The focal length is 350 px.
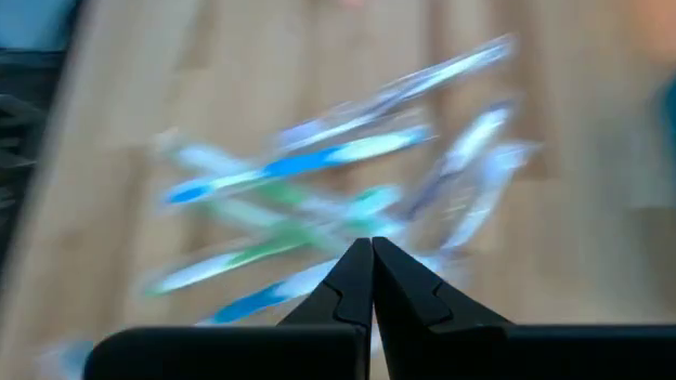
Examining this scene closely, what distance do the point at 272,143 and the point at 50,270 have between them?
18.7cm

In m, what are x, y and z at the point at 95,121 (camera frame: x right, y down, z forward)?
(-0.202, -0.057, 0.292)

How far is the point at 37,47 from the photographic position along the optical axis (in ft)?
1.048

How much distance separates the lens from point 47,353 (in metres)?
0.238

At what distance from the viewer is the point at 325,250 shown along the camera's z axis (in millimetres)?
235

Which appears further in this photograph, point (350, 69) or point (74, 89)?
point (74, 89)

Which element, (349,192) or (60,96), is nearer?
(349,192)

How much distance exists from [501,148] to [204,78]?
9.43 inches

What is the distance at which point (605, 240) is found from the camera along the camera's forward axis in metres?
0.217

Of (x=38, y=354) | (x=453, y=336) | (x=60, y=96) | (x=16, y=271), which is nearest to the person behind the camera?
(x=453, y=336)

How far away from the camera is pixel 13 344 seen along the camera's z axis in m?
0.243

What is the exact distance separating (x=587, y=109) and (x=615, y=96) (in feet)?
0.076

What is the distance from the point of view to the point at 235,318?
0.750ft

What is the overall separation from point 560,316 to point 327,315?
0.207m

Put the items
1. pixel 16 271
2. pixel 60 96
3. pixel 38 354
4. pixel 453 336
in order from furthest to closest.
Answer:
1. pixel 60 96
2. pixel 16 271
3. pixel 38 354
4. pixel 453 336

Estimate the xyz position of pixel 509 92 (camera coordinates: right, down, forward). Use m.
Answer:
(0.127, -0.072, 0.256)

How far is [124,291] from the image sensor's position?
0.245m

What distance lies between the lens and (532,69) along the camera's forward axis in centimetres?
26.0

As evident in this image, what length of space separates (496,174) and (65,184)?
0.324 meters

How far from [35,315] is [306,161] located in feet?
0.719

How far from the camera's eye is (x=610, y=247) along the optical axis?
21.6 cm

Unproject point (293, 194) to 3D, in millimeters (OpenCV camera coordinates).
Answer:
(-31, 3, 246)

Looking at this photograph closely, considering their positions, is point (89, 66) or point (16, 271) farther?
point (89, 66)
